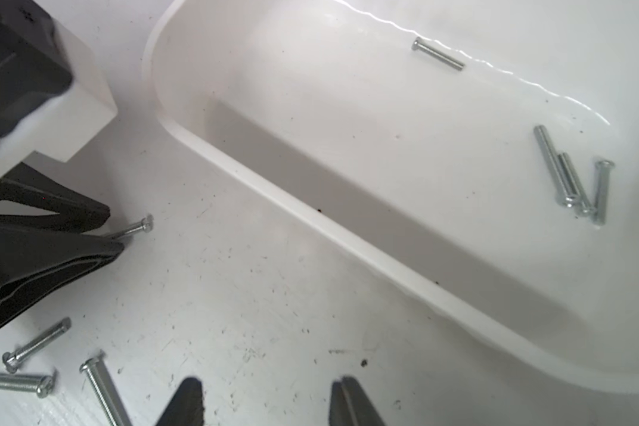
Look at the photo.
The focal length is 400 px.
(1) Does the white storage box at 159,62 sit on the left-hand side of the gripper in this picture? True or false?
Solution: True
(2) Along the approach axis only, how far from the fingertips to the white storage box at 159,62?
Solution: 13.7 centimetres
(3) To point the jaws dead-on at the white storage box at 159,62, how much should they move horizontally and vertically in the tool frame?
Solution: Left by 5.3 centimetres, up by 4.3 centimetres
